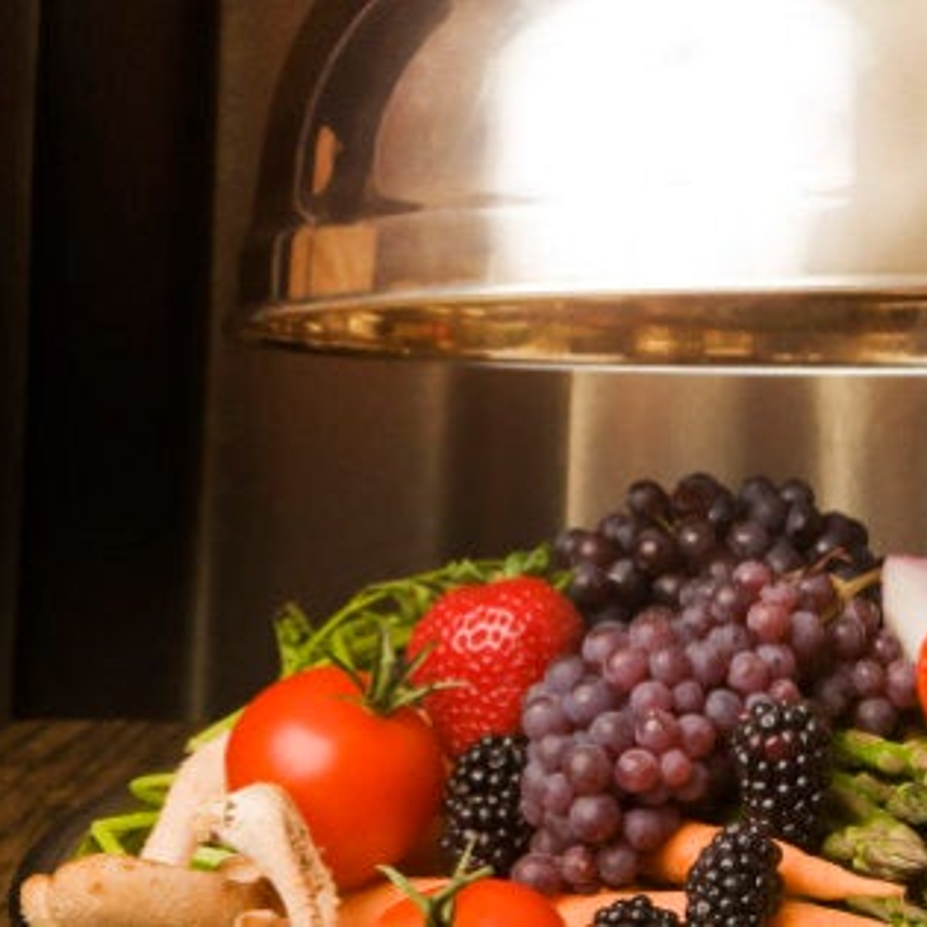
Question: Hey, how wide's the bunch of purple grapes at x=693, y=693 in cm? Return JSON.
Answer: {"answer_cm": 7.0}

Question: What's the distance to the orange carrot at x=793, y=869 from the camera position in cm? Return JSON.
Answer: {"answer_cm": 65.3}

Question: Could you estimate how far the bunch of purple grapes at x=693, y=693 is from the camera in cm? Return JSON.
Answer: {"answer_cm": 68.4}

